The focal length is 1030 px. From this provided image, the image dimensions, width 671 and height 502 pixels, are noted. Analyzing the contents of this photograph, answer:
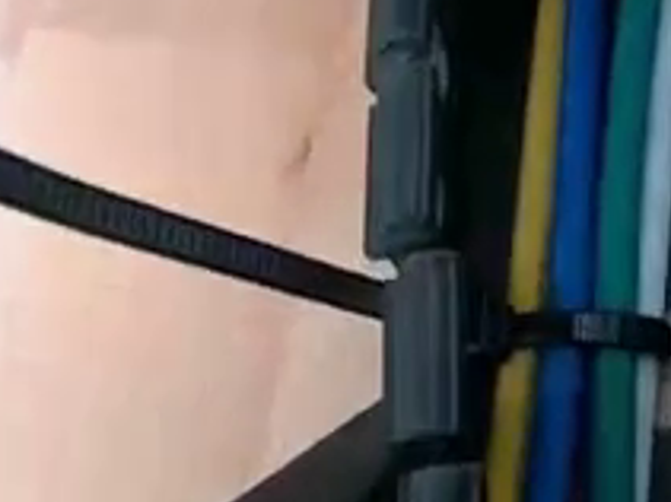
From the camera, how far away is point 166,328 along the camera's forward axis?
0.123m

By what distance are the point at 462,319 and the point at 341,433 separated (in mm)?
18

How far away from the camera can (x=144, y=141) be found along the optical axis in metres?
0.129

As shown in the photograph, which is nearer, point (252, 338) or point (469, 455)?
point (469, 455)

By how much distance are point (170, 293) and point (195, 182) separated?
1.3cm

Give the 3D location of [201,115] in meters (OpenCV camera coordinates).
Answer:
(-0.015, -0.016, 0.128)

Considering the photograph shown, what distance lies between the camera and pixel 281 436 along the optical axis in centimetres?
11.5

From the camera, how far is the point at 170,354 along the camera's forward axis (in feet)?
0.399

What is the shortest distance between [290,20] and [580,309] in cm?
5.4

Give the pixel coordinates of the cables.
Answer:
(586, 243)

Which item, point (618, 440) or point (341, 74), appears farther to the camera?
point (341, 74)

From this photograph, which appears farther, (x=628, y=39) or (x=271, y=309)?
(x=271, y=309)

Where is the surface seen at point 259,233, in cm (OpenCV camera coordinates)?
(-0.8, -0.2, 12.2)

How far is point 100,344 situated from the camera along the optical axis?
0.125 meters

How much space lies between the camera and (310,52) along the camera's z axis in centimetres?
12.6

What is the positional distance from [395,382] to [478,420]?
0.055ft

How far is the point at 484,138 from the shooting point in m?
0.106

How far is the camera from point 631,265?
0.096m
